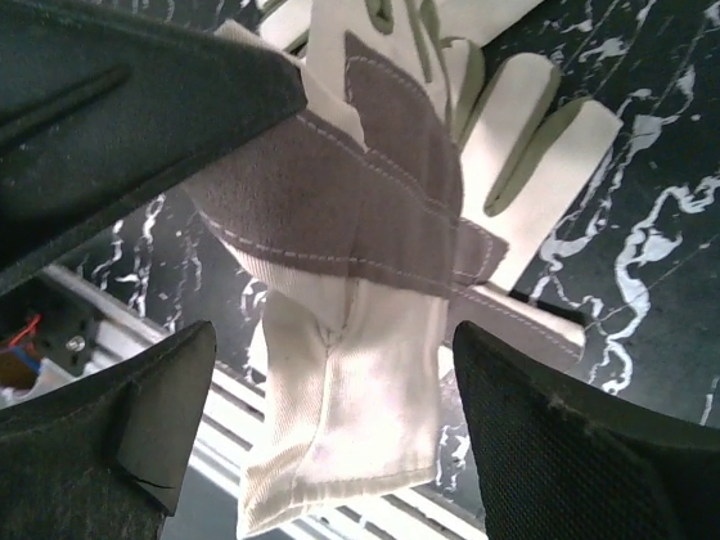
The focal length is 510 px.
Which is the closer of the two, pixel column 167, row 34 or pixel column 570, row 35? Pixel column 167, row 34
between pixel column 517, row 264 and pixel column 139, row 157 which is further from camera Pixel column 517, row 264
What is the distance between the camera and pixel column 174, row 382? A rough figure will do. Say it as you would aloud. Eleven centimetres
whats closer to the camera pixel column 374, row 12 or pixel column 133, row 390 Pixel column 133, row 390
